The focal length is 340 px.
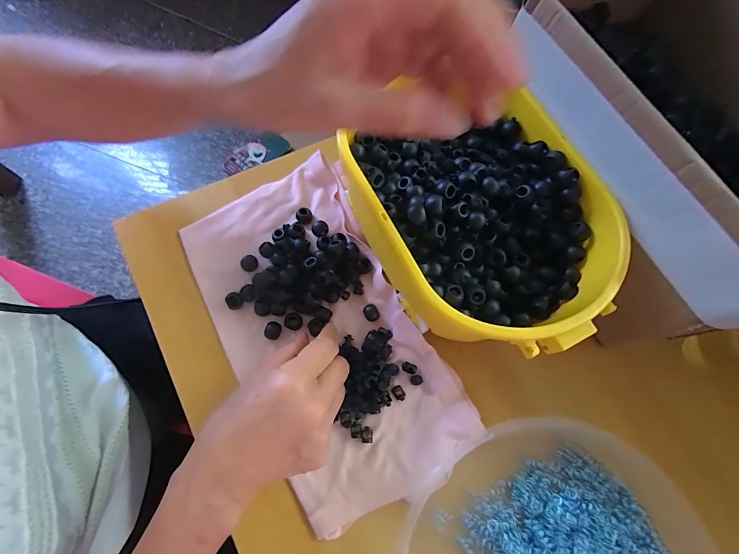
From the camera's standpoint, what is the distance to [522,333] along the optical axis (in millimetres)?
216

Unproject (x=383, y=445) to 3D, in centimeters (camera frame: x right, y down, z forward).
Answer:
(1.1, 13.7, 27.5)

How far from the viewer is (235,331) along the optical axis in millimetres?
299

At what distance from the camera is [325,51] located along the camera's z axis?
0.148 m

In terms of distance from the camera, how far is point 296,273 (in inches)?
12.23

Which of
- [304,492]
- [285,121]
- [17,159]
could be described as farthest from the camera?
[17,159]

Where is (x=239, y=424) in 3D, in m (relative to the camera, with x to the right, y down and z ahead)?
(-0.081, 0.092, 0.207)

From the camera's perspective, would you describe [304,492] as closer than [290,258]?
Yes

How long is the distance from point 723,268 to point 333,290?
0.262 m

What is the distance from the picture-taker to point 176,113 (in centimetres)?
19.7

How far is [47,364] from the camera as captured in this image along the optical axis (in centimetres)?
26.7

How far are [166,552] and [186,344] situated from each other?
0.150m

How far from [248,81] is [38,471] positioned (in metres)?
0.283

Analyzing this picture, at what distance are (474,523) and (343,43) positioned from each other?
325 millimetres

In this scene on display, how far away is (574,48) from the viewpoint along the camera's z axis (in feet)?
0.826

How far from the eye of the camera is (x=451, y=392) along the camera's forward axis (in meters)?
0.288

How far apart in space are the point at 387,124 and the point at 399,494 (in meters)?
0.259

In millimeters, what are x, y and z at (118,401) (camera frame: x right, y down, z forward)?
(-233, 116, 307)

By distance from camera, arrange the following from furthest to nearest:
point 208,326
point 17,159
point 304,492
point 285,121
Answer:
point 17,159 → point 208,326 → point 304,492 → point 285,121

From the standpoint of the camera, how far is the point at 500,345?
30.1 cm

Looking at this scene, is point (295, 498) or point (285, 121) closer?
point (285, 121)

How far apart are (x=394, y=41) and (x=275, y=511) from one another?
322 mm

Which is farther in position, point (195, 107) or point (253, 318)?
point (253, 318)
